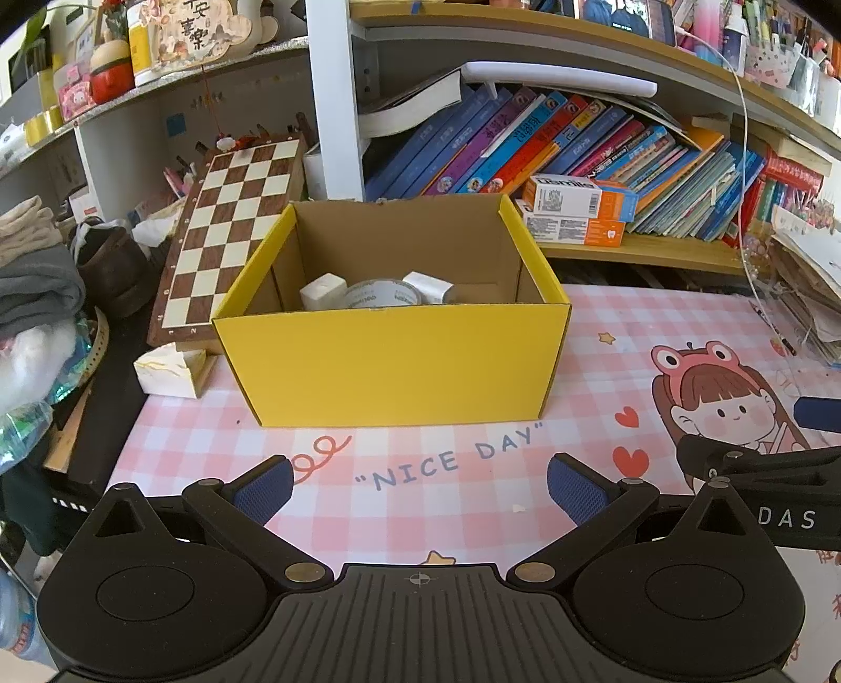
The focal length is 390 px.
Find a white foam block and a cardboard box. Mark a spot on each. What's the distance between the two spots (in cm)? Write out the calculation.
White foam block: at (325, 292), depth: about 36.8 cm
Cardboard box: at (480, 359), depth: about 26.3 cm
Difference across the image: about 14.7 cm
Depth difference = 36.8 - 26.3 = 10.5 cm
Distance = sqrt(difference across the image^2 + depth difference^2) = sqrt(14.7^2 + 10.5^2) = 18.1 cm
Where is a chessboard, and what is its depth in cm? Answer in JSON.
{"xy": [240, 193], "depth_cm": 39.4}
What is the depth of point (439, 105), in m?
0.36
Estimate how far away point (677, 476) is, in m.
0.27
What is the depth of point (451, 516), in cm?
25.8
